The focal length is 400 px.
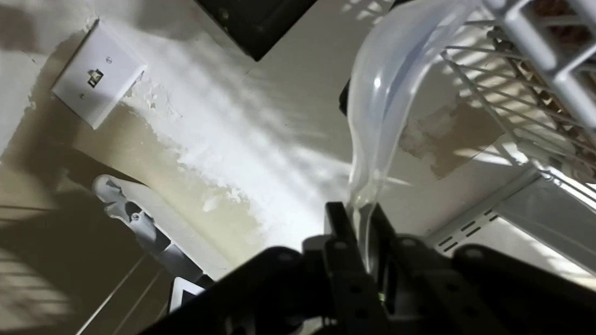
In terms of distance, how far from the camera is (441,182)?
480 millimetres

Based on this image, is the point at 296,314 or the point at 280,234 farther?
the point at 280,234

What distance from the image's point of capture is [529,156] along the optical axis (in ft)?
1.427

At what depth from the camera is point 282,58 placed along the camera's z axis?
0.446 metres

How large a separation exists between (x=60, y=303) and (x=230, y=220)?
0.316 m

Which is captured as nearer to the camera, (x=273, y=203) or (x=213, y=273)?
(x=213, y=273)

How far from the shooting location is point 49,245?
1.826ft

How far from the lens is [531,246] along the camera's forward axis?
49.5cm

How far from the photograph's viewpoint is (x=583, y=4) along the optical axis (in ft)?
0.403

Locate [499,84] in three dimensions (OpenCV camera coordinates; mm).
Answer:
(212, -87, 429)

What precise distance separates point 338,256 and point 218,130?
14.99 inches

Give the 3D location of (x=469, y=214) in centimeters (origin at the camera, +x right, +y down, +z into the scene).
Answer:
(20.5, 5.7, 48.5)

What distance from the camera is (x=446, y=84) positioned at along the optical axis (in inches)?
17.43

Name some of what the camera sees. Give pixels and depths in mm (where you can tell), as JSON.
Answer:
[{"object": "small brush", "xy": [378, 90], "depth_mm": 153}, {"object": "wire rack", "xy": [584, 99]}]

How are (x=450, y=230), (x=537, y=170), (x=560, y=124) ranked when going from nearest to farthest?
(x=560, y=124) < (x=537, y=170) < (x=450, y=230)

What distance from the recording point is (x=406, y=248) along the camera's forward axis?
0.126 meters

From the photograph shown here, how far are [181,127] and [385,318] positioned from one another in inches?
17.04

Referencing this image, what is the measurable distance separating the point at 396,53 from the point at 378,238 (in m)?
0.068
